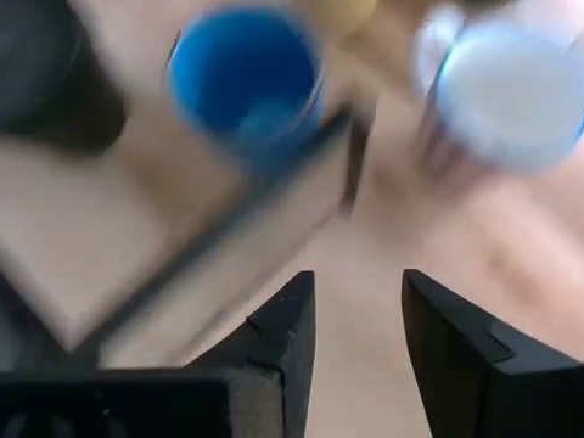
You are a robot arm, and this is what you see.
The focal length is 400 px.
fingers to the blue mug forward along the tool axis	8.1 inches
TCP correction for the blue mug	left by 2.6 inches, up by 2.3 inches
